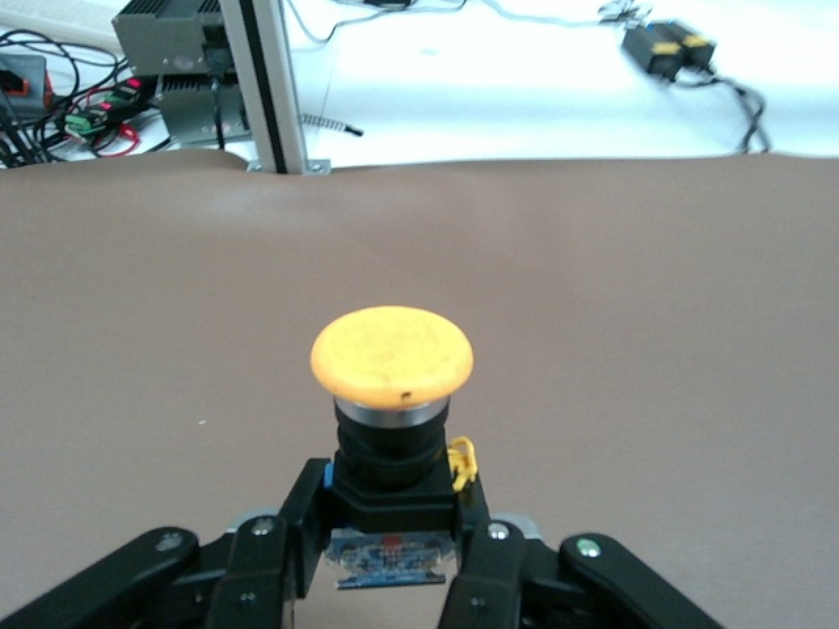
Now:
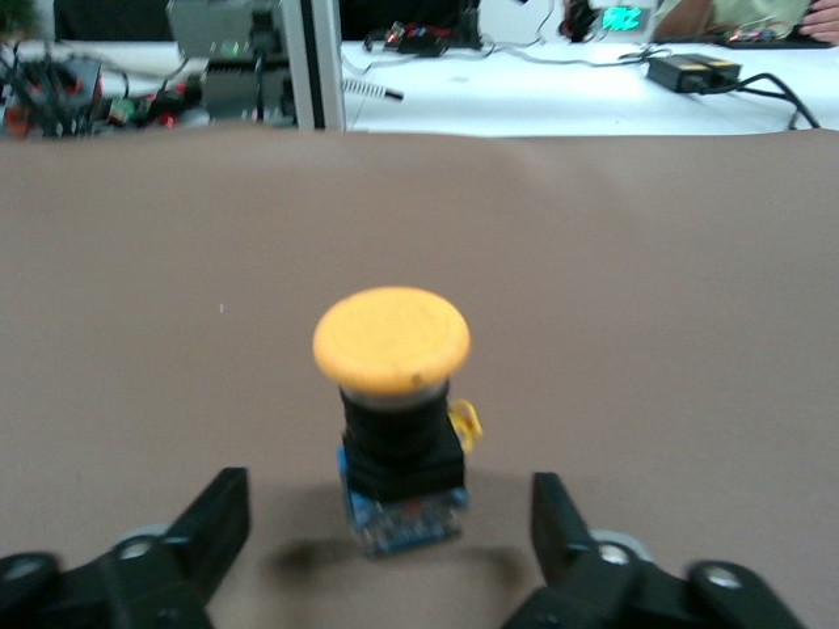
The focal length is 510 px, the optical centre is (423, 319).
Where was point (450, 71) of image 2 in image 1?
[419, 35]
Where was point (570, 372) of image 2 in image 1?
[492, 493]
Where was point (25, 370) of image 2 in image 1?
[40, 501]
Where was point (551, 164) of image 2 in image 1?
[506, 209]
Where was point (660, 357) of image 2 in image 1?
[567, 473]
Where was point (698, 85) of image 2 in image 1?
[669, 71]
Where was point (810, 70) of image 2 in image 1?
[791, 35]
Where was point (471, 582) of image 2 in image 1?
out of view
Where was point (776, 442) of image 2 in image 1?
hidden
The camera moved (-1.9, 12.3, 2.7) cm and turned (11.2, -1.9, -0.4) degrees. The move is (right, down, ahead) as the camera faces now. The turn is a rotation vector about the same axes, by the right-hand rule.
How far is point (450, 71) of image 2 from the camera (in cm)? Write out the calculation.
In image 1: (419, 35)
Lens distortion: small
With the camera's turn undone = (419, 35) rotated by (-11.2, 1.9, 0.4) degrees = (437, 154)
Disparity in y = 154 - 71 = 83 px
Pixels from centre = 154 - 319 = -165 px
Depth = (focal length * move down - pixels from centre * move ahead) / disparity = (510 * 12.3 - (-165) * 2.7) / 83 = (6273 - (-445.5)) / 83 = 6718.5 / 83 = 80.9 cm
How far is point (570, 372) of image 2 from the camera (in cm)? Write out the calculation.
In image 1: (492, 493)
Lens distortion: small
With the camera's turn undone = (492, 493) rotated by (-11.2, 1.9, 0.4) degrees = (515, 616)
Disparity in y = 616 - 372 = 244 px
Pixels from centre = 616 - 319 = 297 px
Depth = (focal length * move down - pixels from centre * move ahead) / disparity = (510 * 12.3 - 297 * 2.7) / 244 = (6273 - 801.9) / 244 = 5471.1 / 244 = 22.4 cm
